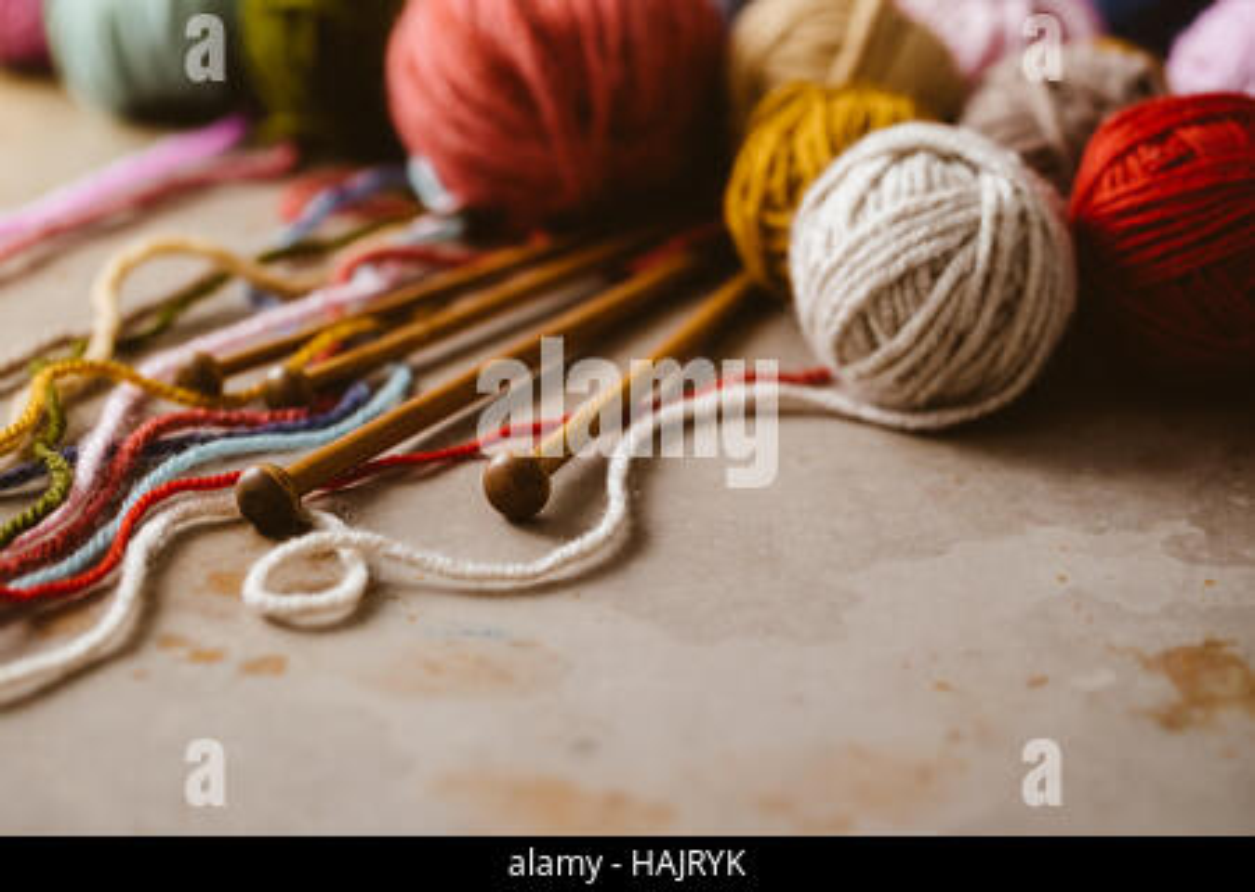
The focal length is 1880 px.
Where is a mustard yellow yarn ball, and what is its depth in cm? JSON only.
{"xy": [796, 163], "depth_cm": 52.6}
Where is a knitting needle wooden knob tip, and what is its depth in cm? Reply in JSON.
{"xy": [271, 503], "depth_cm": 44.1}
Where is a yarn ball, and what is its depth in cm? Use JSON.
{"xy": [932, 274], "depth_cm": 47.2}
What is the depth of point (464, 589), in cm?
43.9
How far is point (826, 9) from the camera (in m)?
0.576
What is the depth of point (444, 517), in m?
0.465
